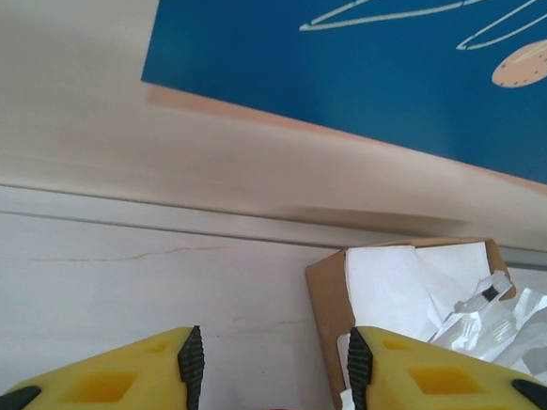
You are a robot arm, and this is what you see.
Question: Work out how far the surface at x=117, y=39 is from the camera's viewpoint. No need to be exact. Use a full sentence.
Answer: The image puts the surface at x=117, y=39 at a depth of 0.16 m.

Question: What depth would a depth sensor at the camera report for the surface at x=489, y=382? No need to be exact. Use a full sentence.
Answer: The camera is separated from the surface at x=489, y=382 by 0.06 m.

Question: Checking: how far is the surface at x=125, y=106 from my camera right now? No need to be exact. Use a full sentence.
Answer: The distance from the camera to the surface at x=125, y=106 is 0.20 m.

